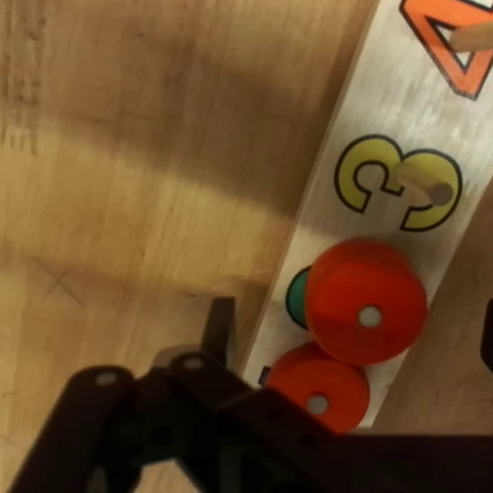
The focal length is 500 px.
Is the wooden board at <431, 105> neither right of the centre nor in the exact middle of the photo?
Options: yes | no
no
Does the right half of the photo contain less or more of the wooden board at <431, 105> than the left half?
Options: less | more
more
If the camera had to dodge the orange disc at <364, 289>, which way should it dodge, right or left?
Options: left | right
left
Of the two upright gridlines in a rule-of-thirds overlay, which one, left or right, is more distant from the orange disc?
Options: left | right
left
